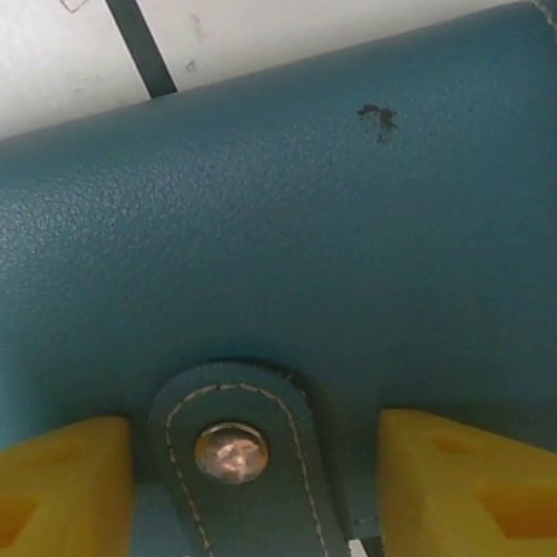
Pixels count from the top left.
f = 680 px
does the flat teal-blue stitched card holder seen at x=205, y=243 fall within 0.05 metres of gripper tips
Yes
